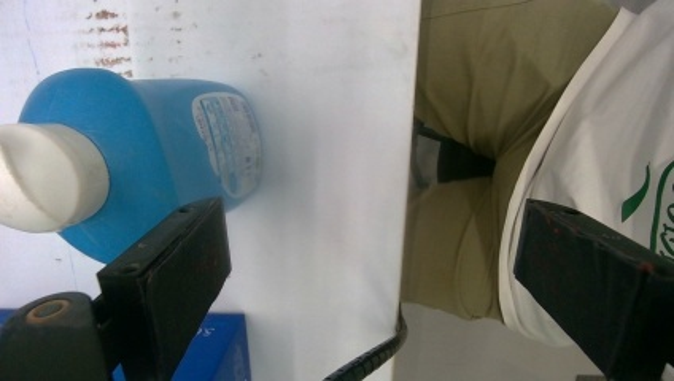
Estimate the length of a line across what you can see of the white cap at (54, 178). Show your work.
True span ≈ 3.1 cm
Edges: (54, 124), (54, 230)
Span in pixels = 230 - 124 = 106 px
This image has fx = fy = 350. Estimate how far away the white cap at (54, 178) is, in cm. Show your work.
Distance = focal length · true span / span in pixels = 350 · 3.1 / 106 = 10.2 cm
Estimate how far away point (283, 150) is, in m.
0.288
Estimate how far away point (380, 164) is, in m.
0.287
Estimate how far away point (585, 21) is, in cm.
33.6
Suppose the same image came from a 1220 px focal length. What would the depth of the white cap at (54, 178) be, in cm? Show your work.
Distance = focal length · true span / span in pixels = 1220 · 3.1 / 106 = 35.7 cm
